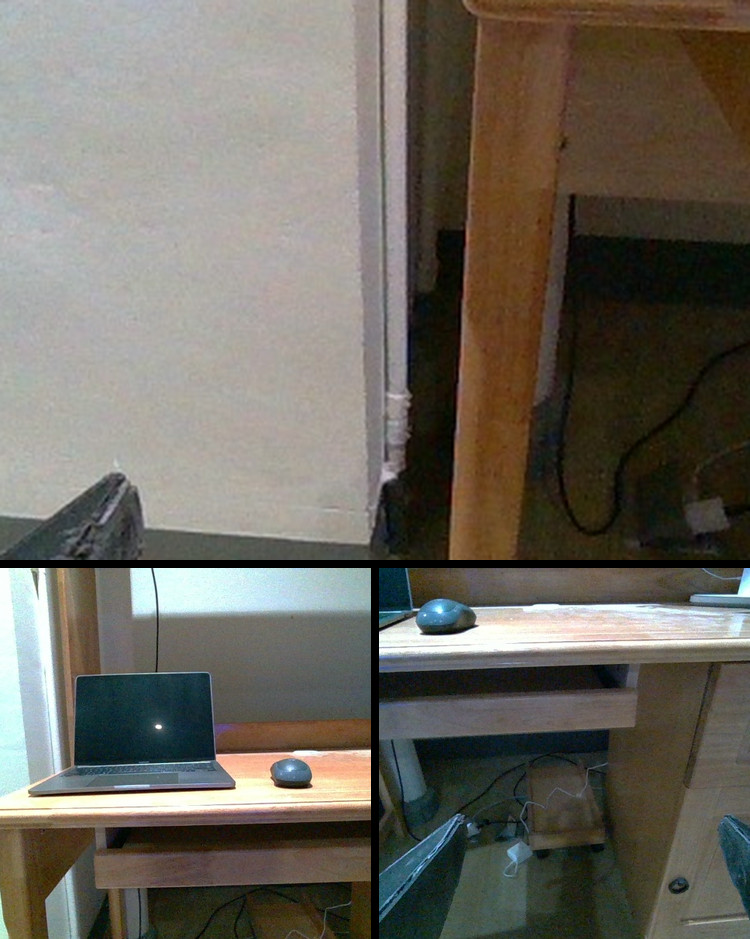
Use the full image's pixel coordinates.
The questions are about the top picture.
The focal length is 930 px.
Q1. How far ahead of your fingertips is the desk leg at <497, 451>, counting only the way the gripper faces? Report lengths in centimeters. Return JSON.
A1. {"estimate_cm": 30.8}

